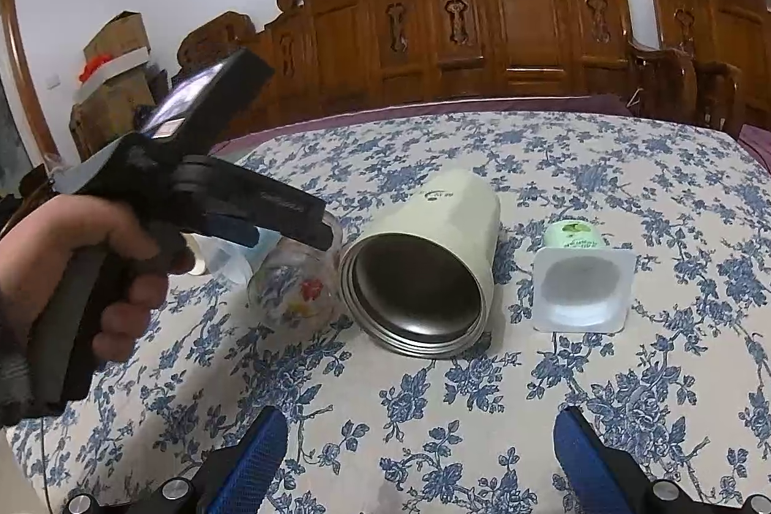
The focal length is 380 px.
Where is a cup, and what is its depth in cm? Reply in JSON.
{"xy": [417, 279], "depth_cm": 23.9}
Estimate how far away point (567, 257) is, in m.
0.208
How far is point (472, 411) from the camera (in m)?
0.210
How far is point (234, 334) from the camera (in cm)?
29.5
